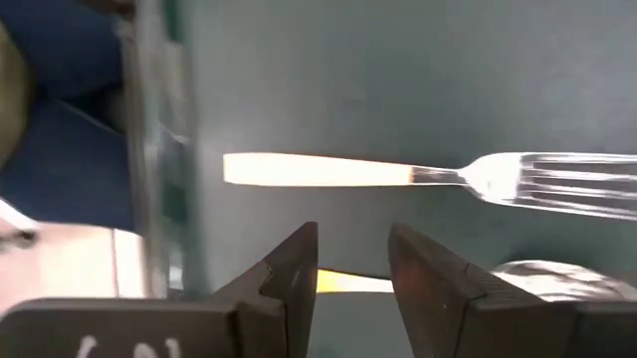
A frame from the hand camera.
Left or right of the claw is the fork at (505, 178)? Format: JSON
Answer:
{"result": "right"}
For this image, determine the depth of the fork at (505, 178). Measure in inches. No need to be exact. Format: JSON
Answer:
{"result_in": 6}
